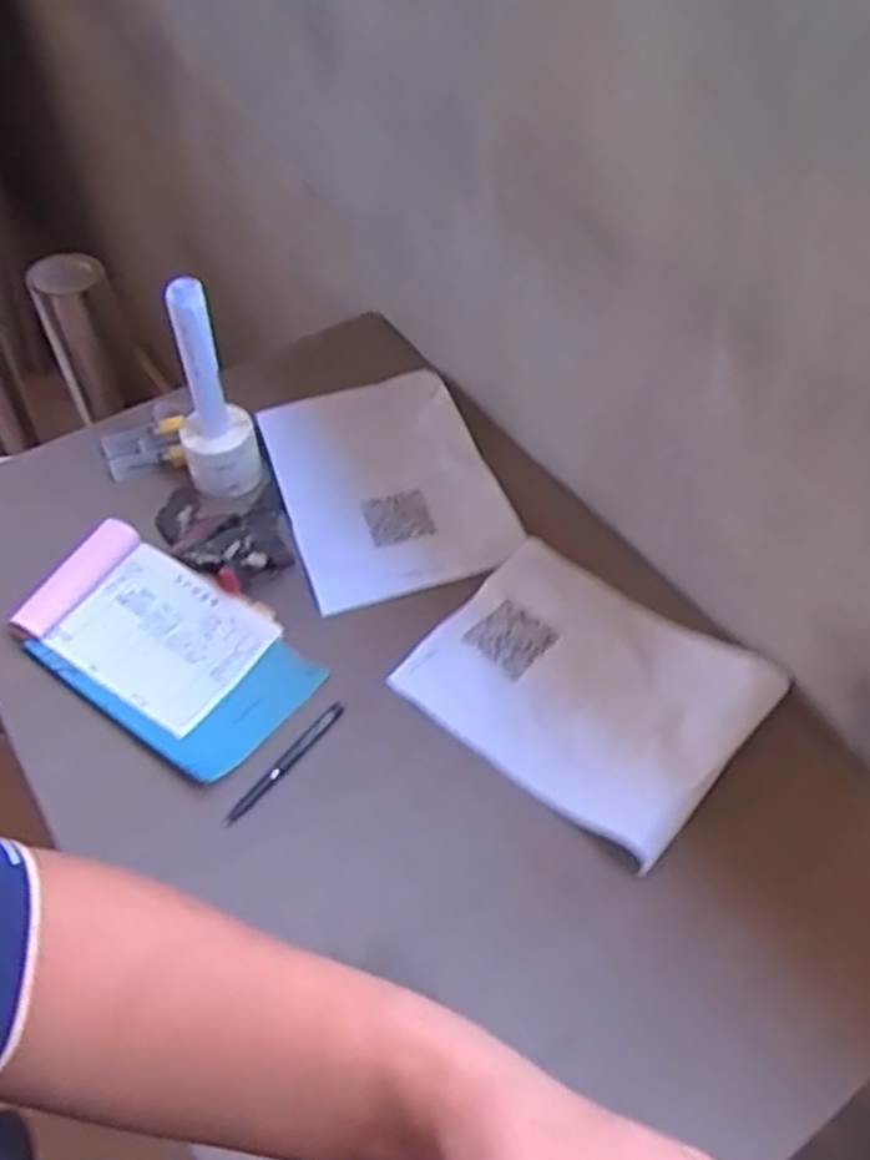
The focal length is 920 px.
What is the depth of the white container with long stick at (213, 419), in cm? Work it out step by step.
Edge pixels: (176, 278), (236, 499)
Actual span ≈ 21.1 cm
Span in pixels = √((236 − 176)² + (499 − 278)²) = 229 px
Distance = focal length × actual span / span in pixels = 920 × 21.1 / 229 = 84.8 cm
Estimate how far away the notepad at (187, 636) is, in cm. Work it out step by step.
Edge pixels: (56, 568), (274, 733)
Actual span ≈ 23.8 cm
Span in pixels = √((274 − 56)² + (733 − 568)²) = 273 px
Distance = focal length × actual span / span in pixels = 920 × 23.8 / 273 = 80.2 cm
